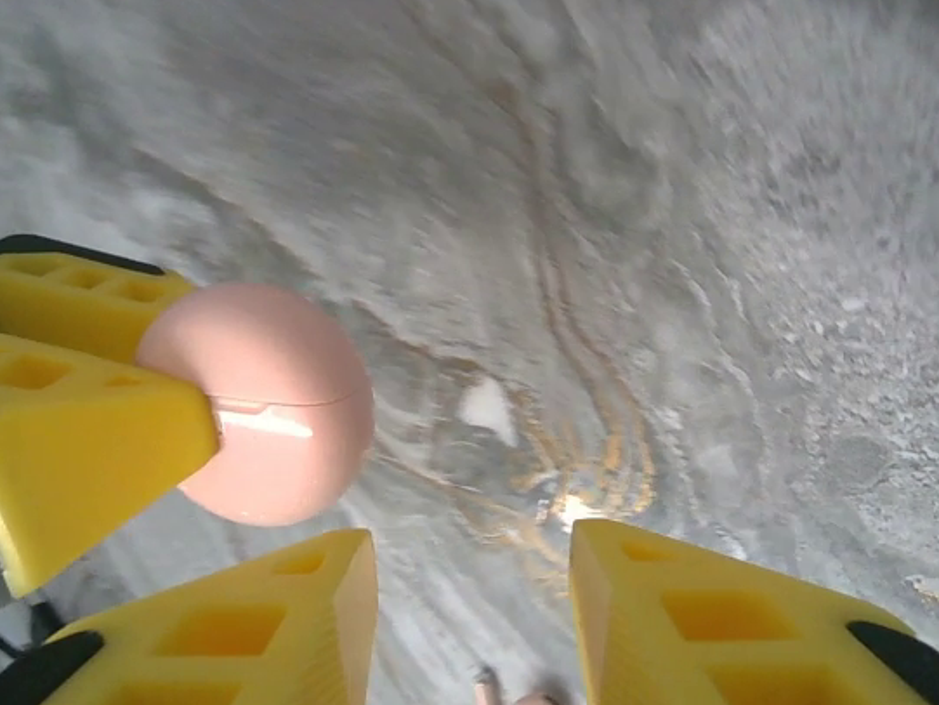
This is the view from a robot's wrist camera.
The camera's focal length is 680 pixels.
Prompt: Where do I need to move, side to side and up and down, to be pointing at the pink disc seen at x=278, y=367, in centimetres?
Response: 3.4cm to the left / 1.0cm up

Prompt: How far must I push the gripper forward so the fingertips line up with the pink disc seen at x=278, y=367, in centimetres?
Response: 3.3cm

